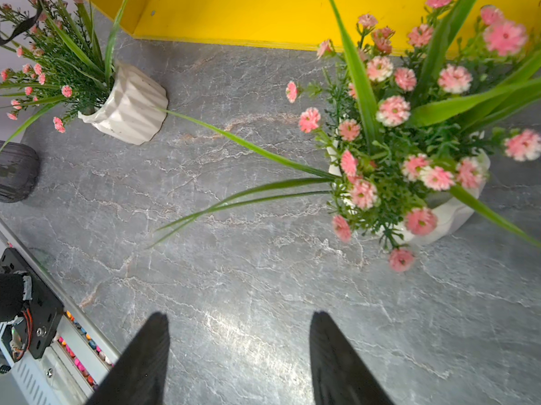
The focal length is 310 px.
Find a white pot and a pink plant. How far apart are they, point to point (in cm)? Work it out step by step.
White pot: at (129, 117), depth ≈ 37.7 cm
Pink plant: at (393, 113), depth ≈ 12.0 cm
Offset in the image plane ≈ 19.6 cm
Depth offset = 37.7 - 12.0 = 25.7 cm
Straight-line distance = √(offset in the image plane² + depth offset²) = √(19.6² + 25.7²) = 32.3 cm
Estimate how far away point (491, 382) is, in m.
0.194
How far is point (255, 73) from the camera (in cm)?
35.9
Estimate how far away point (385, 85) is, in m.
0.141
